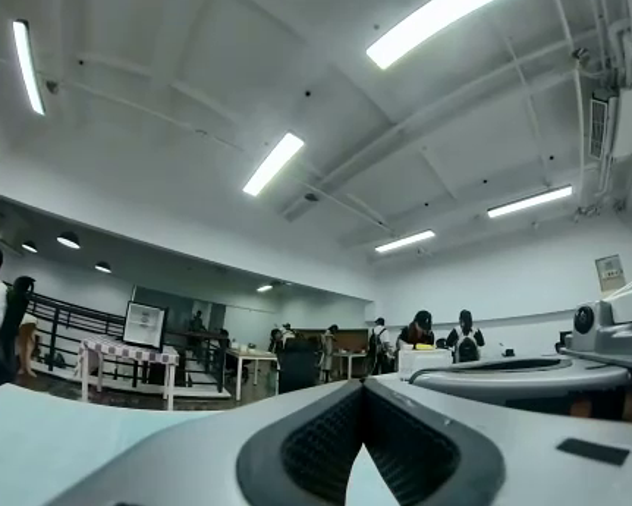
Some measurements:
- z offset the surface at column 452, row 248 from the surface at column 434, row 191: 88 cm
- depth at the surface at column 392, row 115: 221 cm
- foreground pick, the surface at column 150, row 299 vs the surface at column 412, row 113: the surface at column 412, row 113
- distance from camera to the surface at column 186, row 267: 537 cm
